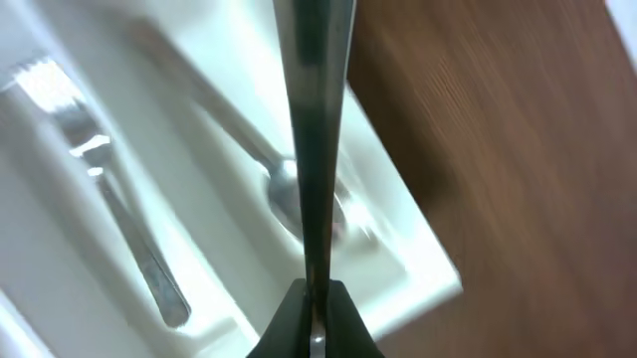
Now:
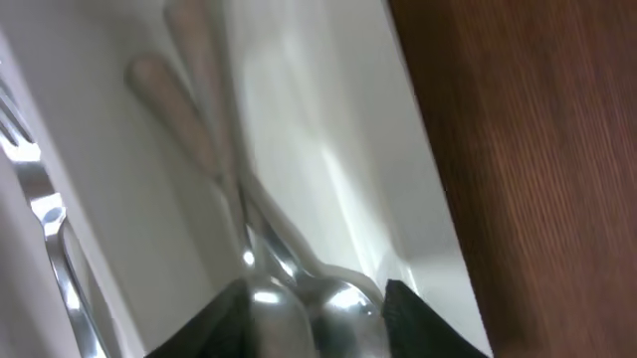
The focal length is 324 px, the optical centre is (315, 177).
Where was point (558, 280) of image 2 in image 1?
[464, 139]
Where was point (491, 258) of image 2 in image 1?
[410, 131]
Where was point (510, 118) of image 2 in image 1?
[400, 28]
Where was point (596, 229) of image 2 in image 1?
[482, 95]
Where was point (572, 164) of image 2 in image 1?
[454, 51]
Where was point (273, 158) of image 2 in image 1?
[238, 90]
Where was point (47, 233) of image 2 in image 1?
[93, 174]
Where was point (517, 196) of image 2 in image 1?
[418, 83]
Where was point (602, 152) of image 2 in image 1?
[473, 39]
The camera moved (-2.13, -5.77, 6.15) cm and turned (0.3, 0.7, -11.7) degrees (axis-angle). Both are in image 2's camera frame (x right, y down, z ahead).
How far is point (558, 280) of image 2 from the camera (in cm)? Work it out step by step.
Same point in image 1: (464, 139)
Lens distortion: small
Corrected for the turn = (464, 139) rotated by (-0.3, -0.7, 11.7) degrees = (464, 171)
Shift in y = 171 - 280 = -109 px
Pixels from centre = 171 - 177 = -6 px
Depth = (focal length × move down - pixels from centre × move ahead) / shift = (324 × (-5.77) - (-6) × 6.15) / (-109) = (-1869.48 - (-36.9)) / (-109) = -1832.58 / (-109) = 16.8 cm
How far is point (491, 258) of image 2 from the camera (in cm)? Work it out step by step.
Same point in image 1: (410, 131)
Lens distortion: small
Corrected for the turn = (410, 131) rotated by (-0.3, -0.7, 11.7) degrees = (413, 153)
Shift in y = 153 - 258 = -105 px
Pixels from centre = 153 - 177 = -24 px
Depth = (focal length × move down - pixels from centre × move ahead) / shift = (324 × (-5.77) - (-24) × 6.15) / (-105) = (-1869.48 - (-147.6)) / (-105) = -1721.88 / (-105) = 16.4 cm
